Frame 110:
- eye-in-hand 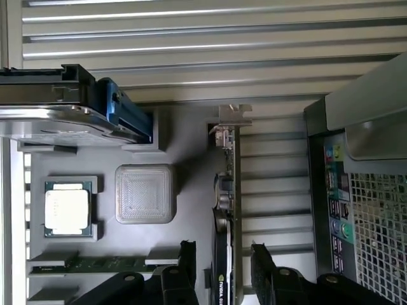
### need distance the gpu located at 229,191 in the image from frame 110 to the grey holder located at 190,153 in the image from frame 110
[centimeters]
~8.6 cm.

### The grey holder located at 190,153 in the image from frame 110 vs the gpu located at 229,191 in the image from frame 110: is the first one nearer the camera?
No.

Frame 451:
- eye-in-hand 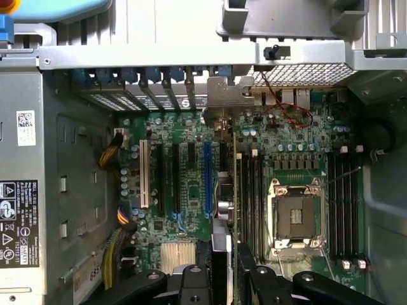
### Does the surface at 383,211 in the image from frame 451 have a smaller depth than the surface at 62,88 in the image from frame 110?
No.

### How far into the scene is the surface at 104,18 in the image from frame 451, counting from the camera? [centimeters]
~34.9 cm.

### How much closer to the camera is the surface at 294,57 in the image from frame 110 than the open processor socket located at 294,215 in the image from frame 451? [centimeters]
5.8 cm.

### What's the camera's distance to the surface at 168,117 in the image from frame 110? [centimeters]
~26.3 cm.

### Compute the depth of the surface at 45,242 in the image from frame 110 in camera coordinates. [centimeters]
~25.2 cm.

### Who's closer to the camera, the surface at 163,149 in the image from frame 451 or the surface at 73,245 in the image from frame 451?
The surface at 73,245 in the image from frame 451.

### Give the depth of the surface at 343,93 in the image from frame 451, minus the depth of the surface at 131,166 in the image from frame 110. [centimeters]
18.5 cm.

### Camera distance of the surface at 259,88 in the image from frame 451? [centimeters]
~29.9 cm.

